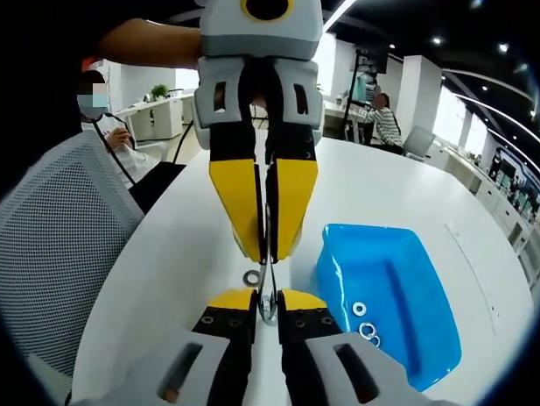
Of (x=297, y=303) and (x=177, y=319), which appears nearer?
(x=297, y=303)

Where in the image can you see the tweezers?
[266,271]

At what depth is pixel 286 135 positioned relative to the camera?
0.089 meters

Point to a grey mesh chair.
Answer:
(58,255)

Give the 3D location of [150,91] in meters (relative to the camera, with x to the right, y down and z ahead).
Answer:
(-2.386, -2.255, 2.646)

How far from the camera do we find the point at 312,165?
0.086m

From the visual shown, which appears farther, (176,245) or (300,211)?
(176,245)

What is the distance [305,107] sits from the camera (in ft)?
0.315

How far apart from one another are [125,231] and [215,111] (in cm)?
22.7

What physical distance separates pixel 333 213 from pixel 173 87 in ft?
15.404

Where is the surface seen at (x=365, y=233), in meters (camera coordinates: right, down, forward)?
(0.098, 0.031, 0.171)

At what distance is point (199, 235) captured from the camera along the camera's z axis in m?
0.211

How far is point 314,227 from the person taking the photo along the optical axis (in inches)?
9.53

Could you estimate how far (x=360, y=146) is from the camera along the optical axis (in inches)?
24.61

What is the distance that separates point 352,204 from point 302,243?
136 mm

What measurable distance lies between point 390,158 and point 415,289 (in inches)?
23.04

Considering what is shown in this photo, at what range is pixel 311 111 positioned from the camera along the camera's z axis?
0.094 metres

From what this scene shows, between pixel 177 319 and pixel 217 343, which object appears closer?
pixel 217 343

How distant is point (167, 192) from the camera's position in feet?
0.910
